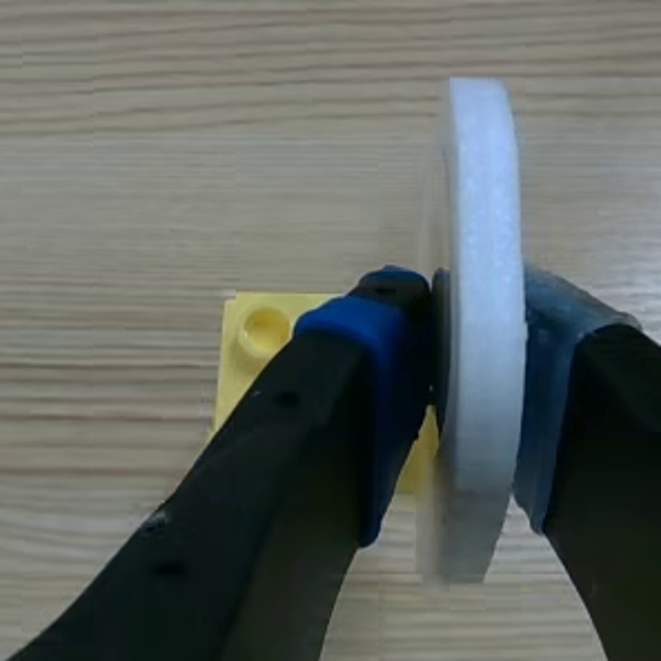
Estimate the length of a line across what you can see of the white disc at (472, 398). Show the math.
Actual span ≈ 7.6 cm
Opposite edges: (468, 580), (480, 81)
Span in the image = √((480 − 468)² + (580 − 81)²) = 499 px
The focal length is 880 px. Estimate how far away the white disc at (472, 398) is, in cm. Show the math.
Depth = focal length × actual span / span in the image = 880 × 7.6 / 499 = 13.4 cm
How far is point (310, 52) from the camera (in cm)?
23.9
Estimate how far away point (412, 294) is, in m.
0.146
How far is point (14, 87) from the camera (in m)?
0.241
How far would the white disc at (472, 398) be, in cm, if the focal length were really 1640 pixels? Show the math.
Depth = focal length × actual span / span in the image = 1640 × 7.6 / 499 = 25.0 cm
